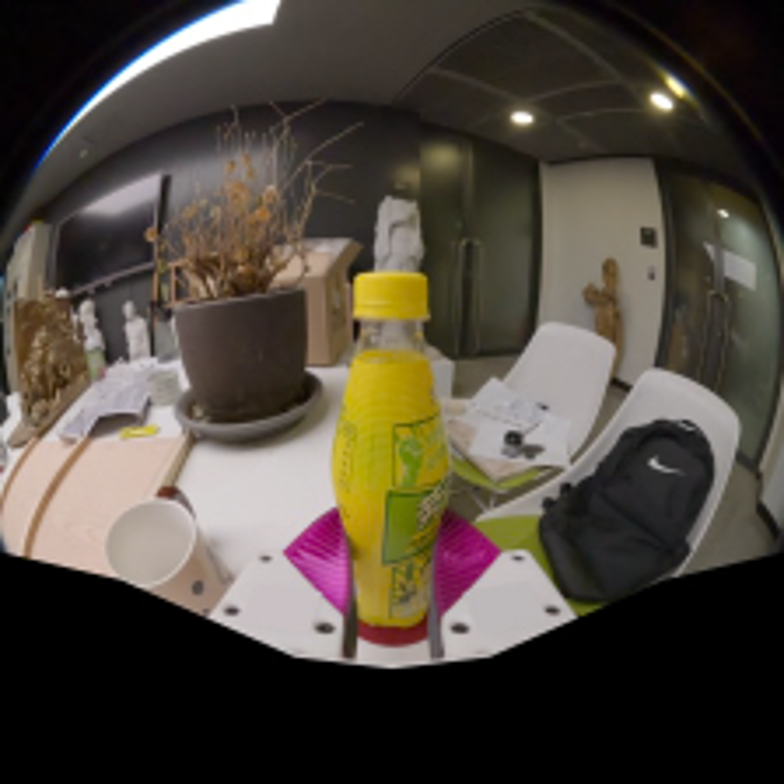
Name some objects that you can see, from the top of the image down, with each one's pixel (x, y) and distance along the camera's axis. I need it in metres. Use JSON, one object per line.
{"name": "white statue", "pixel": [397, 236], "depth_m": 1.986}
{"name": "brown wooden sculpture", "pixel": [607, 306], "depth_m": 2.328}
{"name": "cardboard box", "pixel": [330, 330], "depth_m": 0.729}
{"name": "dark plant pot", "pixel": [243, 358], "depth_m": 0.385}
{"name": "white chair", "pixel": [565, 369], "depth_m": 0.981}
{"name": "plant saucer", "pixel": [183, 411], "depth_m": 0.425}

